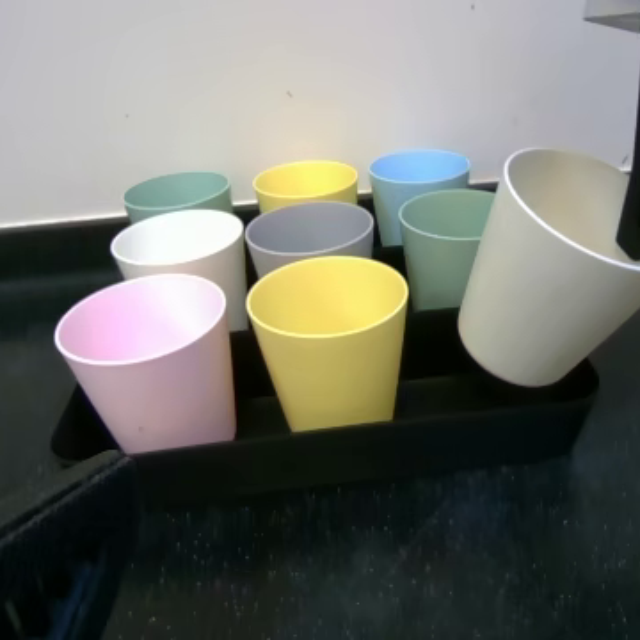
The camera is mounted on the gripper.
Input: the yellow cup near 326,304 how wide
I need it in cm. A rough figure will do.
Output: 6
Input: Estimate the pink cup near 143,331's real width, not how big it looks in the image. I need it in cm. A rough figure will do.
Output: 6
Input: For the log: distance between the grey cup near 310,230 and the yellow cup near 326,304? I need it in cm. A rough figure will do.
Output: 8
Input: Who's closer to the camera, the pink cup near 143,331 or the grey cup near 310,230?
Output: pink cup
